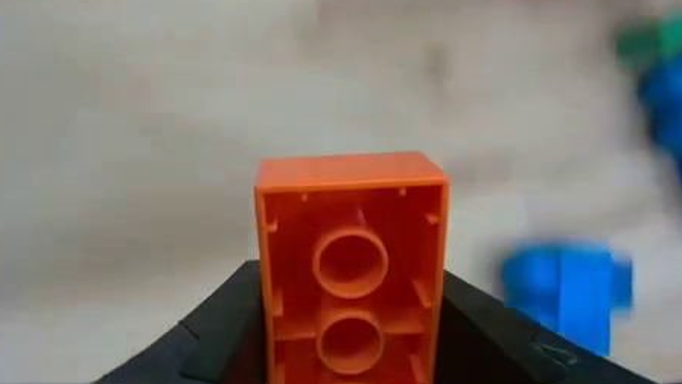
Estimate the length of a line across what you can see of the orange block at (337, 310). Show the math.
Physical span: about 2.9 cm
Edge pixels: (265, 310), (436, 310)
Span in pixels = 436 - 265 = 171 px
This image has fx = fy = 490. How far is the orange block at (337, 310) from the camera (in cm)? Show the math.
Depth = focal length * physical span / span in pixels = 490 * 2.9 / 171 = 8.3 cm
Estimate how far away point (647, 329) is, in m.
0.338
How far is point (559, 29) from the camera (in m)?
0.316
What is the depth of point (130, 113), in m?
0.238
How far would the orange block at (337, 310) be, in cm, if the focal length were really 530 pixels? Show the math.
Depth = focal length * physical span / span in pixels = 530 * 2.9 / 171 = 9.0 cm
